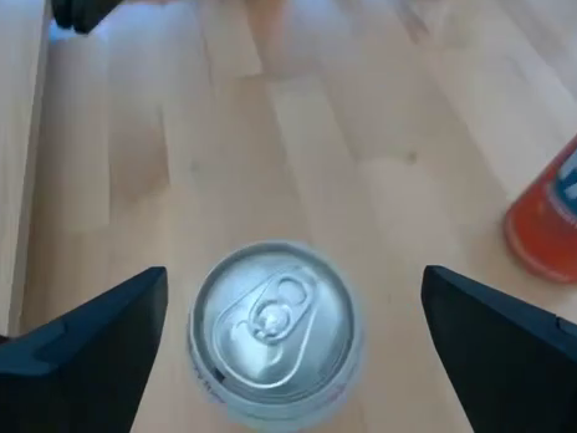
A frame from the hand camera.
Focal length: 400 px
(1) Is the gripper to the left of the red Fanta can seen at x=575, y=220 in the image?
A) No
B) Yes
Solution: B) Yes
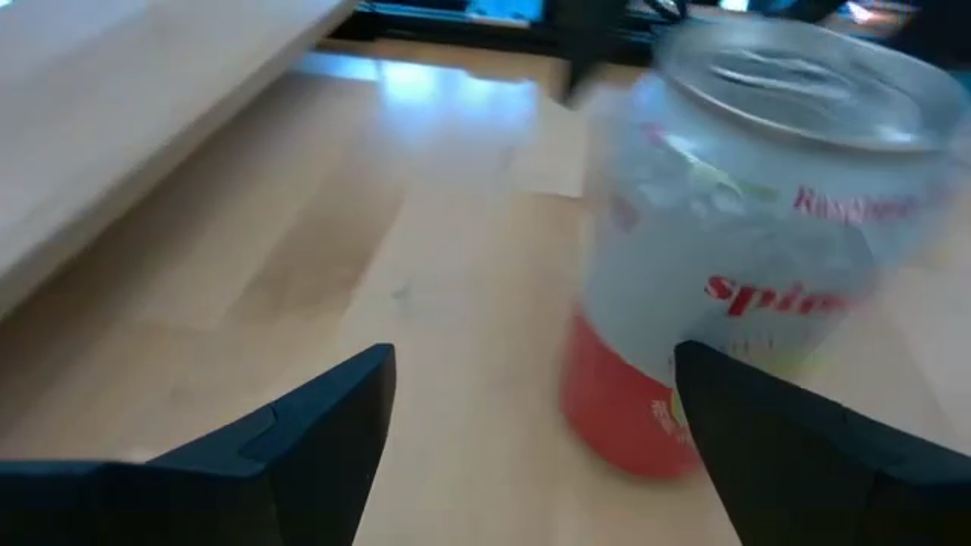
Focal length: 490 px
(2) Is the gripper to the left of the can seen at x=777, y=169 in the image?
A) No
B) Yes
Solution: B) Yes
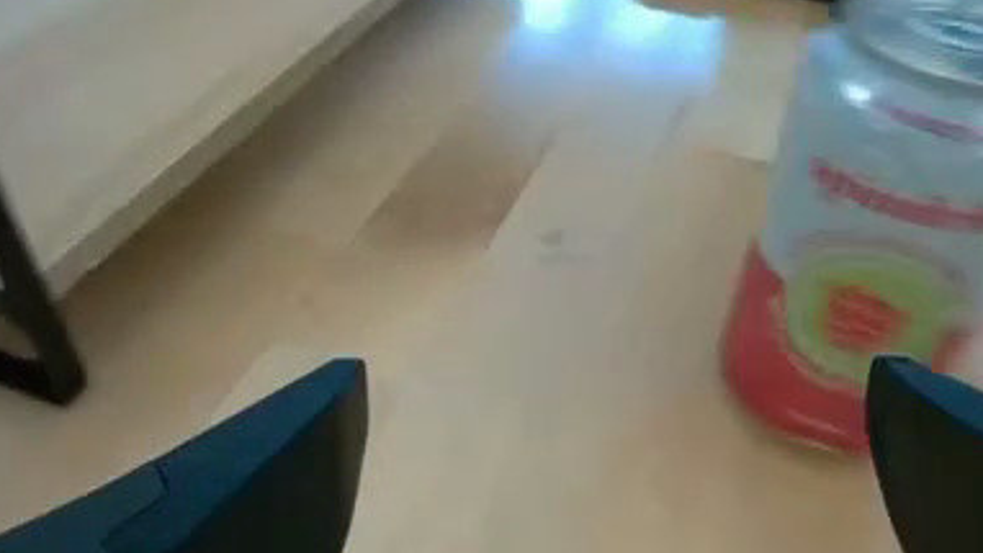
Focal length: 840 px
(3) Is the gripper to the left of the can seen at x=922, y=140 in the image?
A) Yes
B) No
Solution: A) Yes
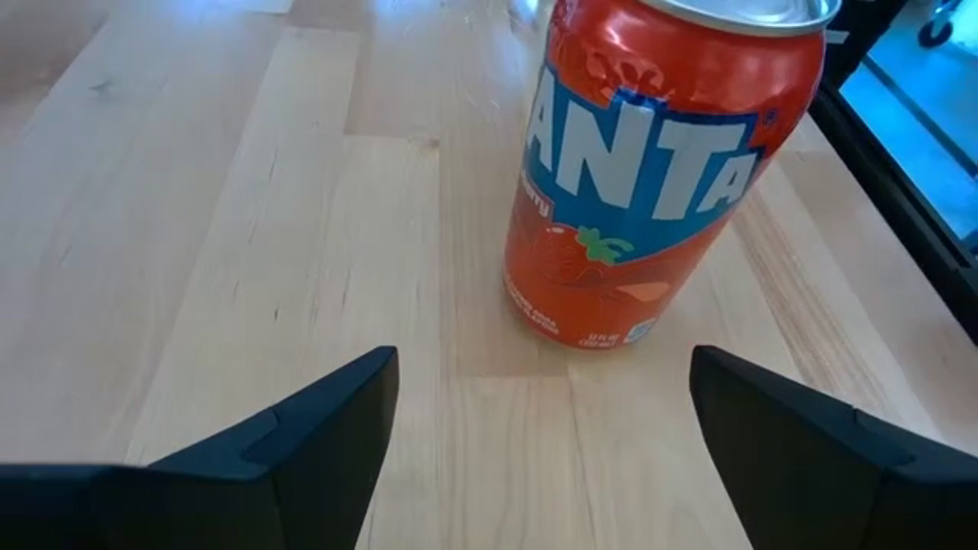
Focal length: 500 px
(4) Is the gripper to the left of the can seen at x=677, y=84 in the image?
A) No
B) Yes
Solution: B) Yes
